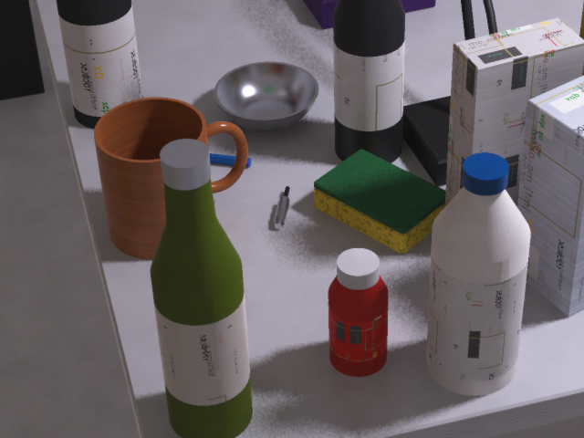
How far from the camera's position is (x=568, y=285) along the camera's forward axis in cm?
101.6

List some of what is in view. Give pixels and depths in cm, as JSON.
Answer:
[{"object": "sponge", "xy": [380, 200], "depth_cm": 110.7}, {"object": "bowl", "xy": [266, 95], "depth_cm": 127.1}]

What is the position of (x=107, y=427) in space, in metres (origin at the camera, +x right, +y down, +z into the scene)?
(-0.259, 0.292, 1.893)

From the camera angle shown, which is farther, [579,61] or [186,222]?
[579,61]

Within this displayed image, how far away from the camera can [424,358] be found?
1.004 meters

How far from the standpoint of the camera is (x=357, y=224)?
111.5cm

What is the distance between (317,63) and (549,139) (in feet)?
1.312

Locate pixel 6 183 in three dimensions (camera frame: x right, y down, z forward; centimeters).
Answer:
(-49.3, -6.1, 233.7)

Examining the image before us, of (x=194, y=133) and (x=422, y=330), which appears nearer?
(x=422, y=330)

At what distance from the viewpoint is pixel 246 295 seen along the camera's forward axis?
1.064m

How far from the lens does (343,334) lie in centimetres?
96.8

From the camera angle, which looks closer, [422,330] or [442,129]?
[422,330]

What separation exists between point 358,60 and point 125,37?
21.9cm

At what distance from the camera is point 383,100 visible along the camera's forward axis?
1144mm

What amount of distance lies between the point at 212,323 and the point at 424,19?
0.602 metres

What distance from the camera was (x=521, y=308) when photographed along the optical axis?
37.20 inches

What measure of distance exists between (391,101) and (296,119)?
0.102 m

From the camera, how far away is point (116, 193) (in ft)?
3.507
